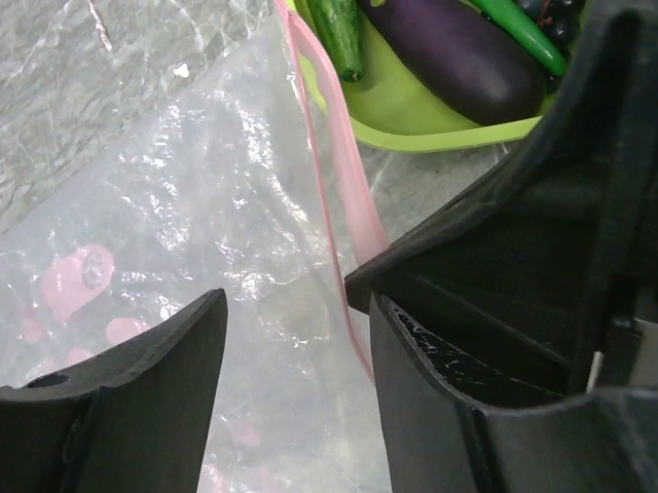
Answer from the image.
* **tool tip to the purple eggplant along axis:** 16.5 cm
